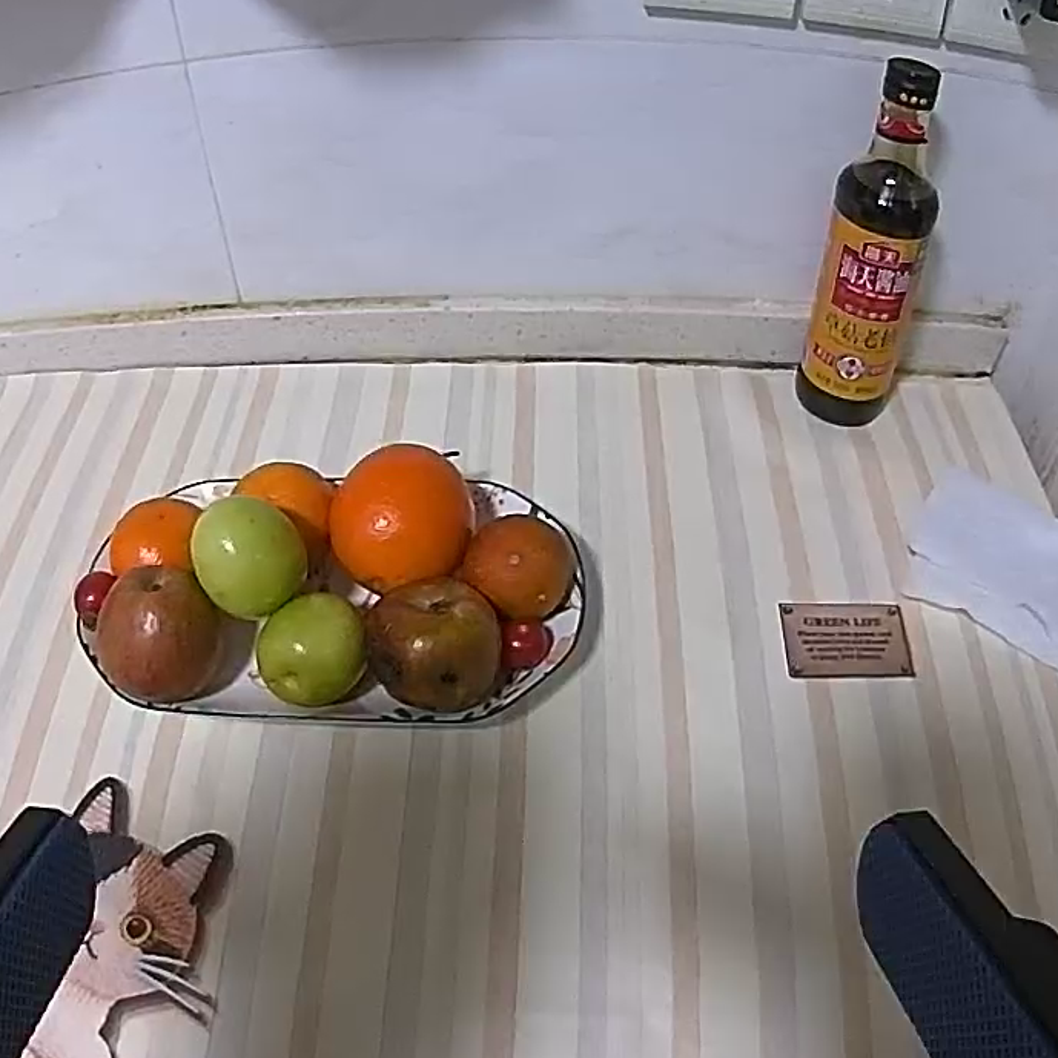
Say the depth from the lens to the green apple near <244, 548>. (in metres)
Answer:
approx. 0.453 m
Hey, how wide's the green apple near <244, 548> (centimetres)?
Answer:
approx. 5.5 cm
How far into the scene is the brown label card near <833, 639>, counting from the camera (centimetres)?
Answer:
approx. 50.2 cm
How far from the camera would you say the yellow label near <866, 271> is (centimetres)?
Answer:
approx. 51.3 cm
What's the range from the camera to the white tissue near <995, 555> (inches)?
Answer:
approx. 19.8 in
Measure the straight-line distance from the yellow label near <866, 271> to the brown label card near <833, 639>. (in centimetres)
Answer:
approx. 21.7 cm
